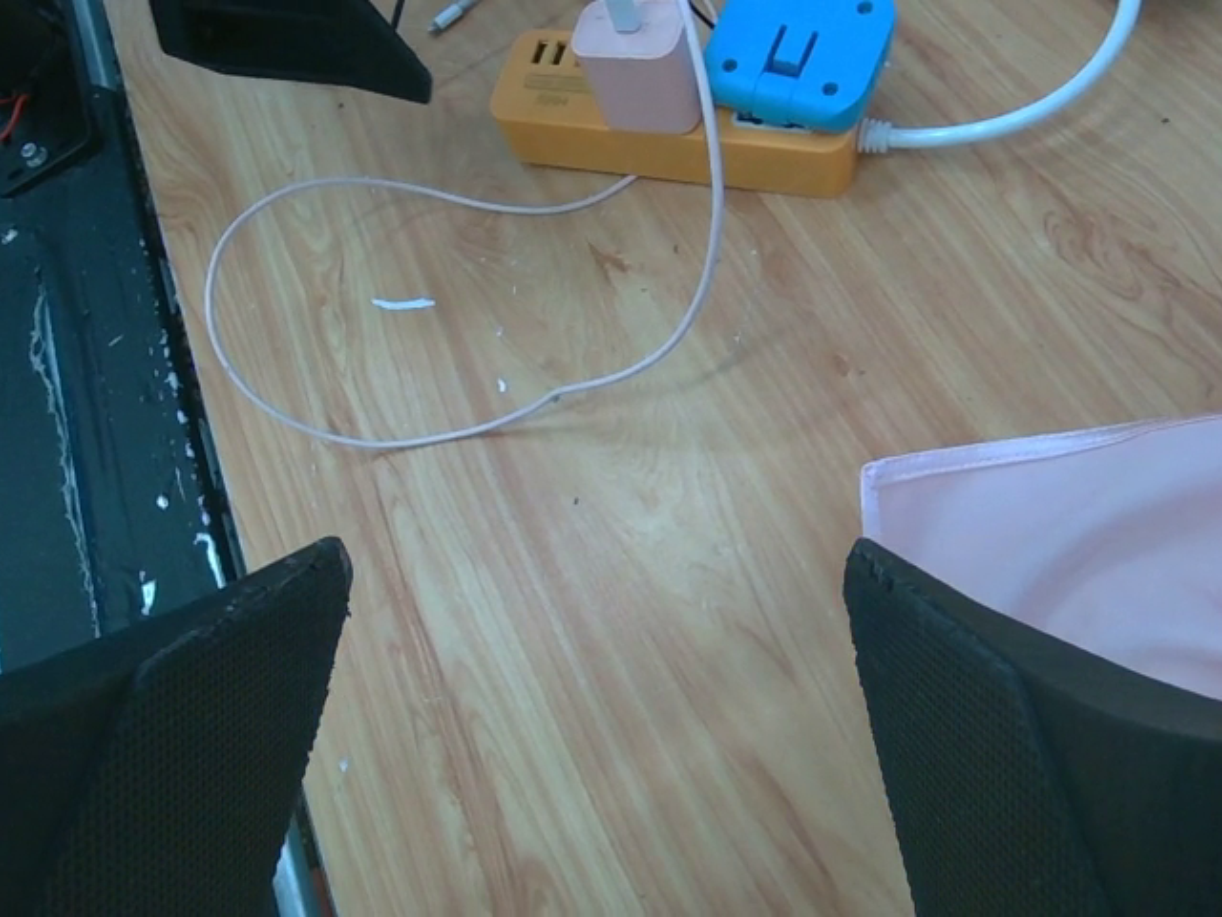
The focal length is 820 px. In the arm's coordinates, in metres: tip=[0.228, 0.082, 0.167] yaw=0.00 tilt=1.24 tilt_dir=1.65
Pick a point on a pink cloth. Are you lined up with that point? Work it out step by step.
Pink cloth: at (1215, 545)
Going straight down, the gripper lands at: (707, 664)
Error right in the picture ≈ 0.164 m
Error up in the picture ≈ 0.030 m
Picture right, in the arm's axes = (cos(yaw), sin(yaw)) = (cos(0.00), sin(0.00)) = (1.000, 0.000)
Picture up, in the arm's axes = (-sin(yaw), cos(yaw)) = (0.000, 1.000)
Move = error right × picture right + error up × picture up = 0.164 × (1.000, 0.000) + 0.030 × (0.000, 1.000) = (0.164, 0.030) m
Goal = tip + move = (0.228, 0.082) + (0.164, 0.030) = (0.392, 0.112) m
Distance to move = √(0.164² + 0.030²) = 0.167 m
Lined up (within 0.02 m)? 0.167 ≥ 0.02, so no
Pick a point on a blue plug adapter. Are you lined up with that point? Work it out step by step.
Blue plug adapter: at (793, 48)
Going straight down, the gripper lands at: (707, 664)
Error right in the picture ≈ 0.047 m
Error up in the picture ≈ 0.218 m
Picture right, in the arm's axes = (cos(yaw), sin(yaw)) = (cos(0.00), sin(0.00)) = (1.000, 0.000)
Picture up, in the arm's axes = (-sin(yaw), cos(yaw)) = (0.000, 1.000)
Move = error right × picture right + error up × picture up = 0.047 × (1.000, 0.000) + 0.218 × (0.000, 1.000) = (0.047, 0.218) m
Goal = tip + move = (0.228, 0.082) + (0.047, 0.218) = (0.275, 0.300) m
Distance to move = √(0.047² + 0.218²) = 0.223 m
Lined up (within 0.02 m)? 0.223 ≥ 0.02, so no
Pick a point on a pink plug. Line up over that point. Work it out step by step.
Pink plug: at (631, 48)
Going straight down, the gripper lands at: (707, 664)
Error right in the picture ≈ -0.011 m
Error up in the picture ≈ 0.207 m
Picture right, in the arm's axes = (cos(yaw), sin(yaw)) = (cos(0.00), sin(0.00)) = (1.000, 0.000)
Picture up, in the arm's axes = (-sin(yaw), cos(yaw)) = (0.000, 1.000)
Move = error right × picture right + error up × picture up = -0.011 × (1.000, 0.000) + 0.207 × (0.000, 1.000) = (-0.011, 0.207) m
Goal = tip + move = (0.228, 0.082) + (-0.011, 0.207) = (0.217, 0.289) m
Distance to move = √((-0.011)² + 0.207²) = 0.207 m
Lined up to begin with (within 0.02 m)? 0.207 ≥ 0.02, so no
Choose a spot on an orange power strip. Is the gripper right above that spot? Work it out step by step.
Orange power strip: at (783, 161)
Going straight down, the gripper lands at: (707, 664)
Error right in the picture ≈ 0.040 m
Error up in the picture ≈ 0.190 m
Picture right, in the arm's axes = (cos(yaw), sin(yaw)) = (cos(0.00), sin(0.00)) = (1.000, 0.000)
Picture up, in the arm's axes = (-sin(yaw), cos(yaw)) = (0.000, 1.000)
Move = error right × picture right + error up × picture up = 0.040 × (1.000, 0.000) + 0.190 × (0.000, 1.000) = (0.040, 0.190) m
Goal = tip + move = (0.228, 0.082) + (0.040, 0.190) = (0.268, 0.272) m
Distance to move = √(0.040² + 0.190²) = 0.194 m
Lined up (within 0.02 m)? 0.194 ≥ 0.02, so no
